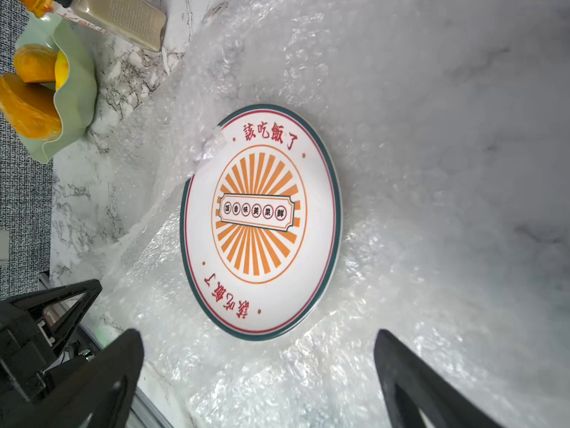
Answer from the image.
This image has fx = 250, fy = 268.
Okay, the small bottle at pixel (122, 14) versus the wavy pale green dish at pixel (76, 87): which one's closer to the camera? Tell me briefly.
Closer: the small bottle

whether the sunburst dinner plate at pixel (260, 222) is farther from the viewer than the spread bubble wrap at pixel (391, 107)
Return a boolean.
True

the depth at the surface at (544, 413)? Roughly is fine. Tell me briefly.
15 cm, roughly.

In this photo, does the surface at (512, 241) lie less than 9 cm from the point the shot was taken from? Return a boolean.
False

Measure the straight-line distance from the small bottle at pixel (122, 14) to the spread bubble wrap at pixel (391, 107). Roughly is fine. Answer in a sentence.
That's roughly 29 cm.

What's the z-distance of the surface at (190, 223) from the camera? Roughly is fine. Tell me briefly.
Around 26 cm.

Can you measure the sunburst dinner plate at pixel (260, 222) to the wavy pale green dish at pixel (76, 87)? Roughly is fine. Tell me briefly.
About 34 cm.

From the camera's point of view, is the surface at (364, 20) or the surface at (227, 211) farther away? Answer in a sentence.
The surface at (227, 211) is the farther one.

